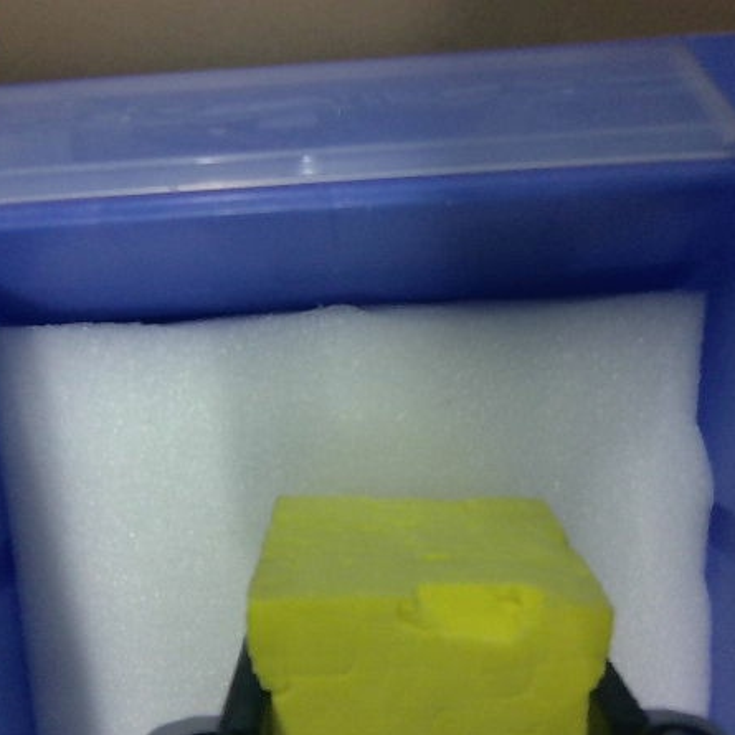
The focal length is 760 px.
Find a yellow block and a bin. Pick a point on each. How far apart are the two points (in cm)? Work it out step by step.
Yellow block: at (430, 635), depth ~ 12.6 cm
Bin: at (724, 180), depth ~ 14.0 cm
Difference in the image plane ~ 9.6 cm
Depth difference = 14.0 - 12.6 = 1.4 cm
Straight-line distance = sqrt(difference in the image plane**2 + depth difference**2) = sqrt(9.6**2 + 1.4**2) = 9.7 cm
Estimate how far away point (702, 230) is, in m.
0.16
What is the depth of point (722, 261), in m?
0.17
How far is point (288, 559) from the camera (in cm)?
14.0
